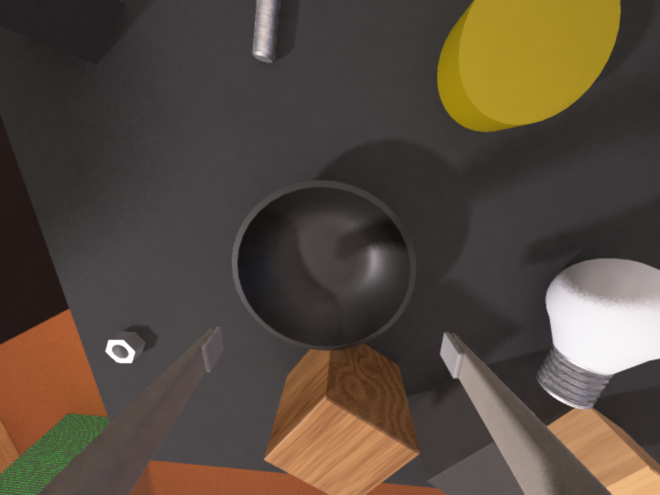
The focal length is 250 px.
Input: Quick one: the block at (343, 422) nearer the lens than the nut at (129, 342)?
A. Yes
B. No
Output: A. Yes
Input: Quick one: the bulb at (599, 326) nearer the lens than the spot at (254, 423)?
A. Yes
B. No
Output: A. Yes
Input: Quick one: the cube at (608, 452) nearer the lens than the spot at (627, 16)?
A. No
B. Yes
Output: A. No
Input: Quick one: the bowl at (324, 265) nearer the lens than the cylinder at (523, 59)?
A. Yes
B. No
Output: B. No
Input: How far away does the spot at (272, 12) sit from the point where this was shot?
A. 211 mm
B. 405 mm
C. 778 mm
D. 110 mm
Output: D. 110 mm
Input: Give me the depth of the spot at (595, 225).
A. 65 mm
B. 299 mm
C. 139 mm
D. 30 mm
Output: C. 139 mm
